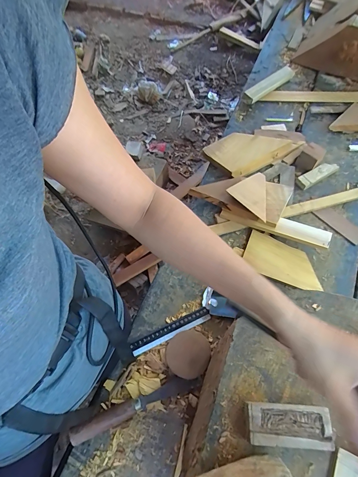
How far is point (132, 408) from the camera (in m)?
0.539
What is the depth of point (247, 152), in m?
0.831
